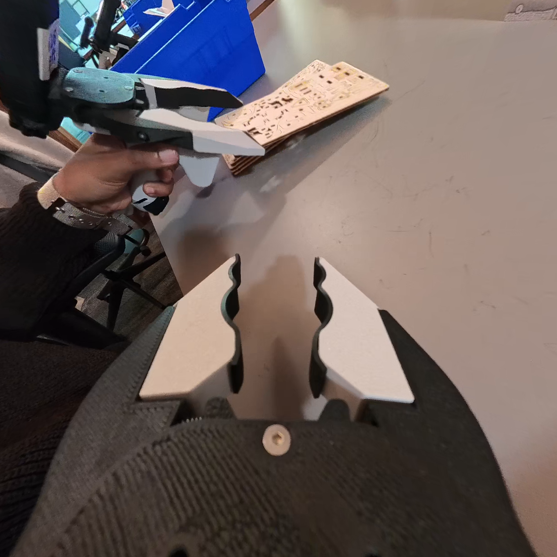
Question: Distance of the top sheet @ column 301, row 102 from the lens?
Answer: 252 mm

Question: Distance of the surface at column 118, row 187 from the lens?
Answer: 230 mm

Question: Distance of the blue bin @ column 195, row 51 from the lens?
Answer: 322 mm

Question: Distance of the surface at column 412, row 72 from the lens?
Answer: 237 mm

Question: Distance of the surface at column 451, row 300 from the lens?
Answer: 136 mm

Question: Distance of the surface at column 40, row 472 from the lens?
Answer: 149 mm

